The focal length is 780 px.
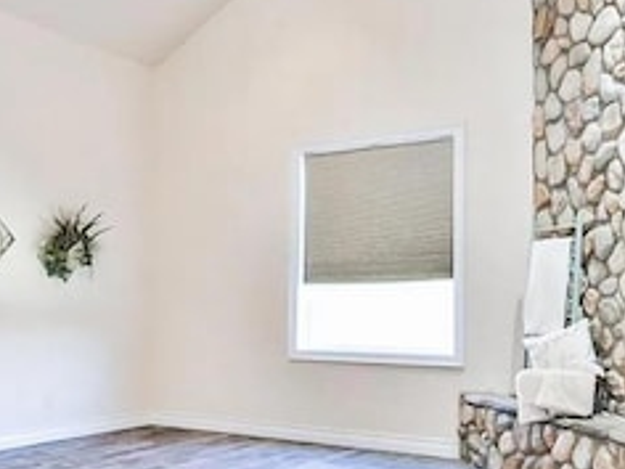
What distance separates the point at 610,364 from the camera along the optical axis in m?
4.85

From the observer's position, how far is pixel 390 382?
20.1 ft

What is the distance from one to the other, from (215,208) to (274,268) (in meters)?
0.88

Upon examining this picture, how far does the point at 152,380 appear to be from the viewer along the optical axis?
7468 mm

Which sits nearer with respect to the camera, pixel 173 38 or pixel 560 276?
pixel 560 276

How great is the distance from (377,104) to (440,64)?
593 mm

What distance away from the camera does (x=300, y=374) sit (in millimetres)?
6598

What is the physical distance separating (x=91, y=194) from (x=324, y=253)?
219cm

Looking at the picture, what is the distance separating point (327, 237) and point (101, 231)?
2087 millimetres

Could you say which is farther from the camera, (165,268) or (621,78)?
(165,268)

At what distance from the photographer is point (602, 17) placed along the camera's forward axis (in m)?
5.17

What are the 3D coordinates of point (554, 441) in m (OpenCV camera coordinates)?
(1.47, 1.26, 4.66)

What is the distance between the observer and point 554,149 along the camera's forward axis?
5464mm

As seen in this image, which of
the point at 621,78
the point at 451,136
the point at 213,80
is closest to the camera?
the point at 621,78

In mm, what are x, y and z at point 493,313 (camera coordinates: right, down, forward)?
(1329, 597, 5703)

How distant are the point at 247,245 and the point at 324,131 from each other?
4.03 feet

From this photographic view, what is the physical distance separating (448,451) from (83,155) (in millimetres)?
4048

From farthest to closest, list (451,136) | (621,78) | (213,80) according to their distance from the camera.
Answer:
(213,80)
(451,136)
(621,78)

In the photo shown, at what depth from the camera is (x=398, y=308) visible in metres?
6.25

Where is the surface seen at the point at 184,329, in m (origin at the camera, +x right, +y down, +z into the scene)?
(-1.21, 0.92, 7.36)

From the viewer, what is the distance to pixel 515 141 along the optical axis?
18.8 ft

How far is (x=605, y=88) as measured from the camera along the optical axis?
506cm

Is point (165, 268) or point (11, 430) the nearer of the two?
point (11, 430)
